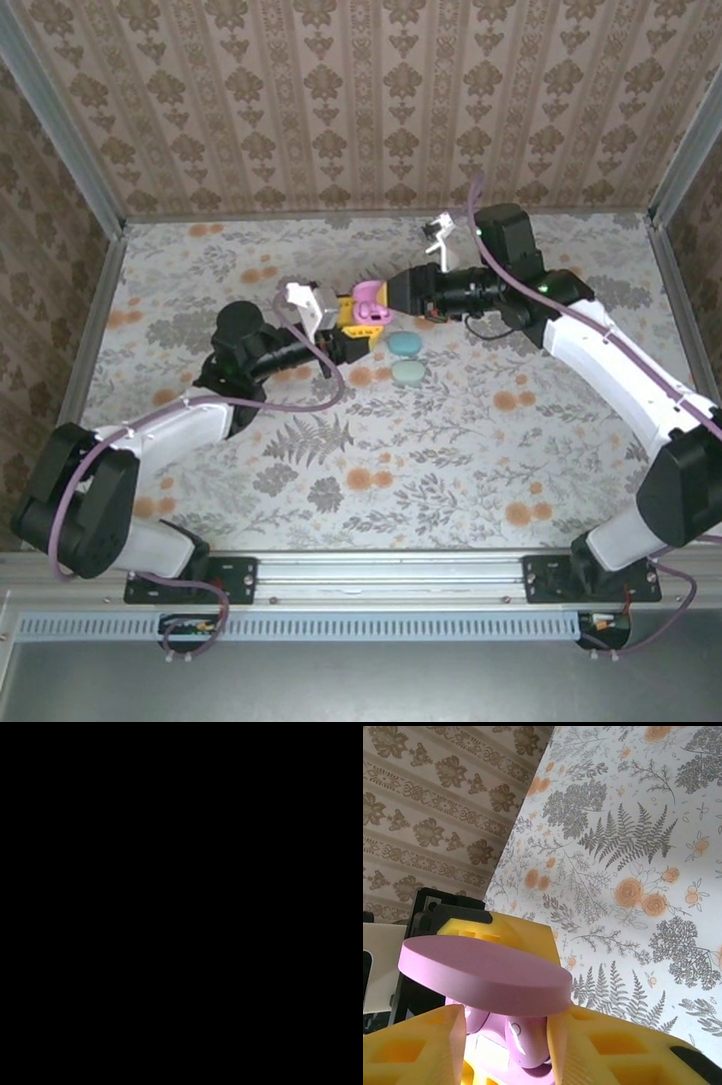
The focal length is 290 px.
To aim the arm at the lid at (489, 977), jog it 0.005 m left and 0.023 m up.
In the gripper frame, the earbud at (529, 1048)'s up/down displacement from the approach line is 0.011 m down.
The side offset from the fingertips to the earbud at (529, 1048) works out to 0.007 m right.
